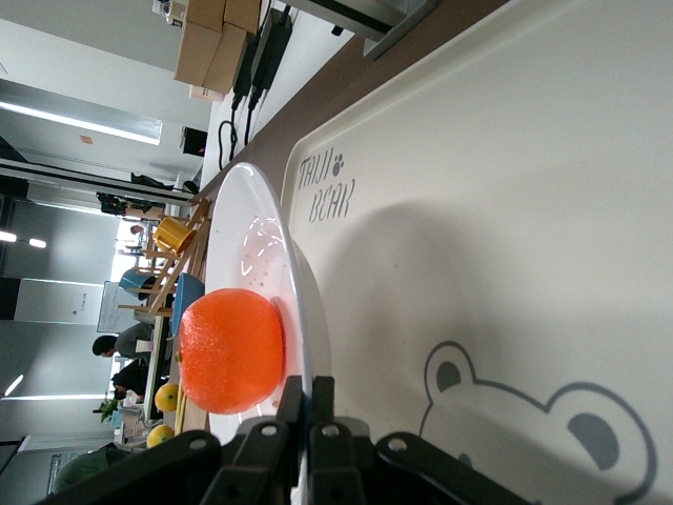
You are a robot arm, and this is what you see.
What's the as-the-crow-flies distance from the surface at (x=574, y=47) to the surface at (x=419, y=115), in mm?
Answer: 100 mm
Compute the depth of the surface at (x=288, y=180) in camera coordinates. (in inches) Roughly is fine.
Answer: 17 in
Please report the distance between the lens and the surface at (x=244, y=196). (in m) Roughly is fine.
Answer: 0.26 m
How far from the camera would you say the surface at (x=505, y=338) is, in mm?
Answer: 169 mm
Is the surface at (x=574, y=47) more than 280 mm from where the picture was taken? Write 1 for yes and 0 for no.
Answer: 0
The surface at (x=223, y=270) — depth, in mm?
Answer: 304 mm
